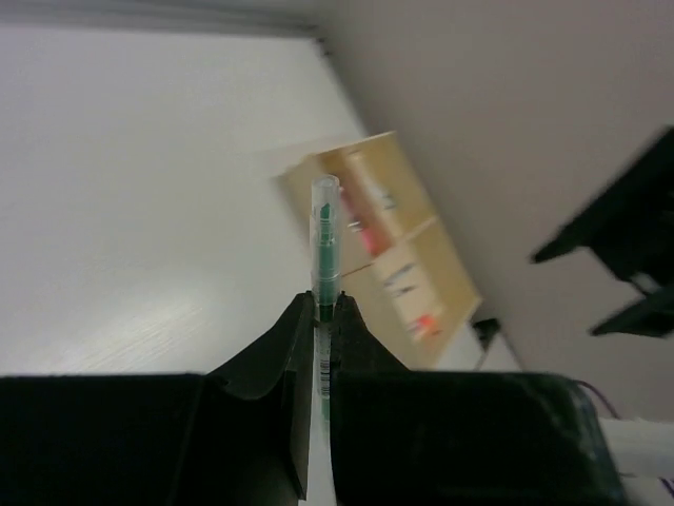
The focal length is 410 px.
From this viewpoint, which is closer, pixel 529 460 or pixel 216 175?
pixel 529 460

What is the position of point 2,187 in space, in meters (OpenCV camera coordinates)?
(-0.284, -0.055, 0.343)

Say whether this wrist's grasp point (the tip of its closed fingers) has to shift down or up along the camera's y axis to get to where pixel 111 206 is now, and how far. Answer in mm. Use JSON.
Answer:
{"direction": "up", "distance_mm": 64}

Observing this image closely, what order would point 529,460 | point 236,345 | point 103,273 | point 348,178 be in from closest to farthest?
point 529,460 < point 103,273 < point 236,345 < point 348,178

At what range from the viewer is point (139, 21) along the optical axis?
0.50 m

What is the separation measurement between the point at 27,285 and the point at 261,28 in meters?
0.52

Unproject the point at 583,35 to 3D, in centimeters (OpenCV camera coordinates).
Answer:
(37.8, -33.9, 63.6)

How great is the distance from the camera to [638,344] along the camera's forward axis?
0.76 m

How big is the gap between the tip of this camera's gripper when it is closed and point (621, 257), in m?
0.26

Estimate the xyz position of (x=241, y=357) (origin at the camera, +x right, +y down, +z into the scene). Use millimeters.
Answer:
(-21, 23, 89)

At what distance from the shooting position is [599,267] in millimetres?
742

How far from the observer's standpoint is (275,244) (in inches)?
20.73

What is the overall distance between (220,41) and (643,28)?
0.61 metres

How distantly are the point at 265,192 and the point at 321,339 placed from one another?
0.44 meters

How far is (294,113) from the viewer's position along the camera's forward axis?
638 mm

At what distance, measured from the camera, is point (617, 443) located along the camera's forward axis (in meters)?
0.50

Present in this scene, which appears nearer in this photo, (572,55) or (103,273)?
(103,273)

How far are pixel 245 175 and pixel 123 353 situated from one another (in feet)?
0.86

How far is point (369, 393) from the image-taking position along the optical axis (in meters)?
0.03

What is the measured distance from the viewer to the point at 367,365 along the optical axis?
83 millimetres

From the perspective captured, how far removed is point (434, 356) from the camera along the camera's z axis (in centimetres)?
59.2

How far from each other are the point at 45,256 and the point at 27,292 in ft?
0.11

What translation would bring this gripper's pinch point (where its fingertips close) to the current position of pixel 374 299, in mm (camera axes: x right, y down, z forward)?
(53, 47, 430)

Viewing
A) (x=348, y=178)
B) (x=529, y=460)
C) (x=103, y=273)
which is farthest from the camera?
(x=348, y=178)

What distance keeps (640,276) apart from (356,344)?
29.4cm

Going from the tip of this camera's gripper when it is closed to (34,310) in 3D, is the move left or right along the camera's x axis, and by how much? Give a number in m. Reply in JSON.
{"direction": "left", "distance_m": 0.241}

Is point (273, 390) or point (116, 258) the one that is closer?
point (273, 390)
